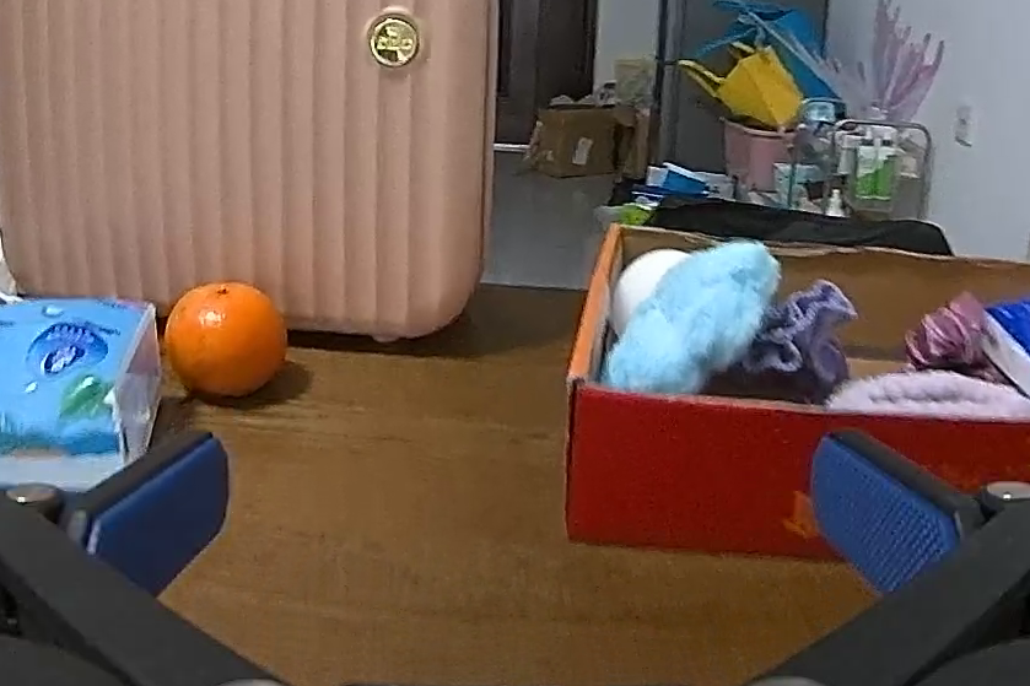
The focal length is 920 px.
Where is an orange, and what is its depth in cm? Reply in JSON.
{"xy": [224, 340], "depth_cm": 43.4}
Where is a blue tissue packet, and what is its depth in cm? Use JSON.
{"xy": [5, 393], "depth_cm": 33.1}
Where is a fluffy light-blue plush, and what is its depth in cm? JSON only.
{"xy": [694, 316], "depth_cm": 35.5}
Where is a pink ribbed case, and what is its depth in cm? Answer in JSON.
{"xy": [238, 139], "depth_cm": 48.3}
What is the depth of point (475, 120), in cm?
49.2
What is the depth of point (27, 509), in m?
0.087
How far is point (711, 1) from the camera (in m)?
2.931
